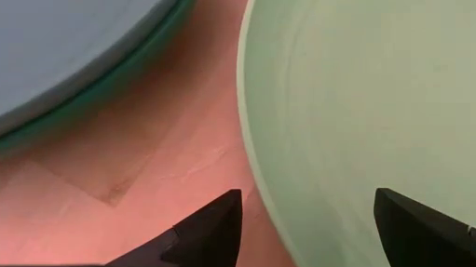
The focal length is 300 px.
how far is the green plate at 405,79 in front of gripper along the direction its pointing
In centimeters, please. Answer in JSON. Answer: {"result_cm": 5.5}
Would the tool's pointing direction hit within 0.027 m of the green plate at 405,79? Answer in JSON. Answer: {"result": false}
